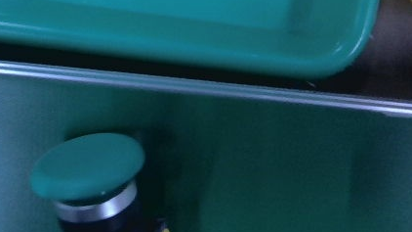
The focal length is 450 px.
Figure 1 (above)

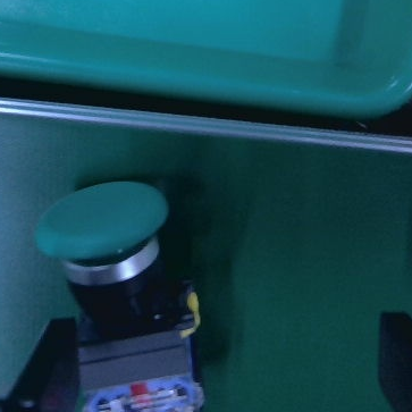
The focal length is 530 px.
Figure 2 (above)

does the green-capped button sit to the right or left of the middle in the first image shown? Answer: left
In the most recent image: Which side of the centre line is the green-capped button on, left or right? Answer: left
